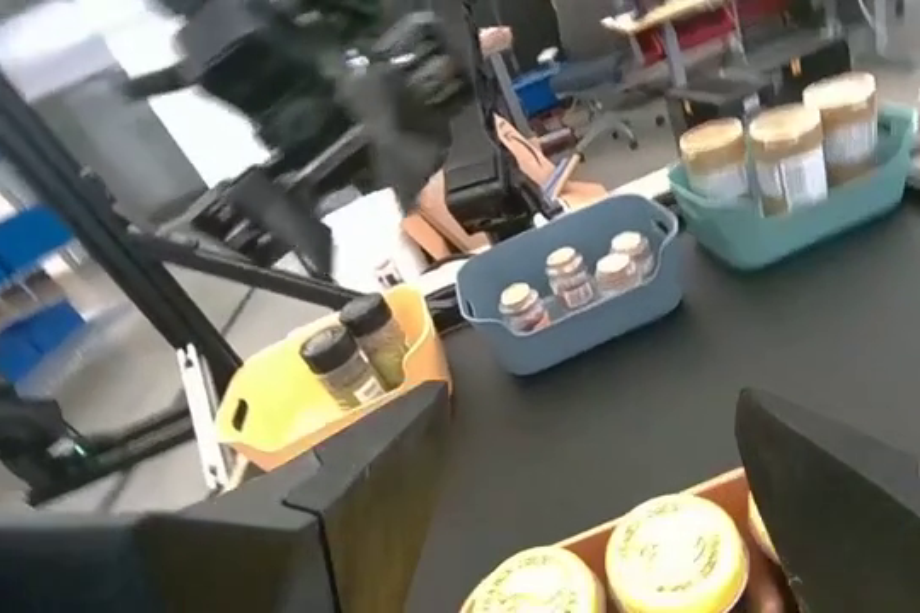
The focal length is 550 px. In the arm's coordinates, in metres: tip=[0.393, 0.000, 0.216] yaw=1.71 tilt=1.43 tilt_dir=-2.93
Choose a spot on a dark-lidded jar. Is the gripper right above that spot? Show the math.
Dark-lidded jar: pixel (333, 358)
Spot straight below the gripper: below the picture
Error right in the picture ≈ -0.255 m
Error up in the picture ≈ 0.295 m
Picture right, in the arm's axes = (cos(yaw), sin(yaw)) = (cos(1.71), sin(1.71)) = (-0.139, 0.990)
Picture up, in the arm's axes = (-sin(yaw), cos(yaw)) = (-0.990, -0.139)
Move = error right × picture right + error up × picture up = -0.255 × (-0.139, 0.990) + 0.295 × (-0.990, -0.139) = (-0.257, -0.293) m
New position = tip + move = (0.393, 0.000) + (-0.257, -0.293) = (0.136, -0.293) m
Distance to move = √((-0.257)² + (-0.293)²) = 0.390 m
Lined up (within 0.02 m)? 0.390 ≥ 0.02, so no
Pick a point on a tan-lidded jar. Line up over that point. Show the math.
Tan-lidded jar: pixel (784, 130)
Spot straight below the gripper: below the picture
Error right in the picture ≈ 0.163 m
Error up in the picture ≈ 0.401 m
Picture right, in the arm's axes = (cos(yaw), sin(yaw)) = (cos(1.71), sin(1.71)) = (-0.139, 0.990)
Picture up, in the arm's axes = (-sin(yaw), cos(yaw)) = (-0.990, -0.139)
Move = error right × picture right + error up × picture up = 0.163 × (-0.139, 0.990) + 0.401 × (-0.990, -0.139) = (-0.420, 0.106) m
New position = tip + move = (0.393, 0.000) + (-0.420, 0.106) = (-0.027, 0.106) m
Distance to move = √((-0.420)² + 0.106²) = 0.433 m
Lined up already (within 0.02 m)? 0.433 ≥ 0.02, so no
